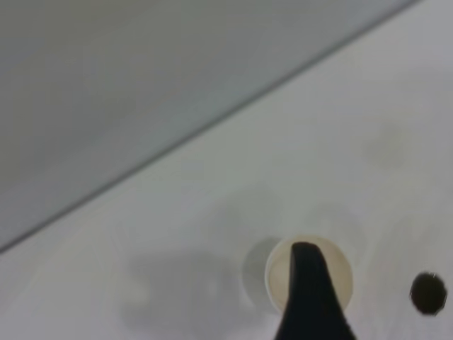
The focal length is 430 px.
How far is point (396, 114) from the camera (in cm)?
58.7
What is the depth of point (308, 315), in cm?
8.8
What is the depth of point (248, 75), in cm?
54.3
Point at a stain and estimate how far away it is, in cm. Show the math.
Position in the image: (427, 292)
Edges: (423, 313), (434, 273)
Span in pixels = sqrt((434 - 423)**2 + (313 - 273)**2) = 41 px
Physical span ~ 5.1 cm
Distance = focal length * physical span / span in pixels = 430 * 5.1 / 41 = 53.5 cm
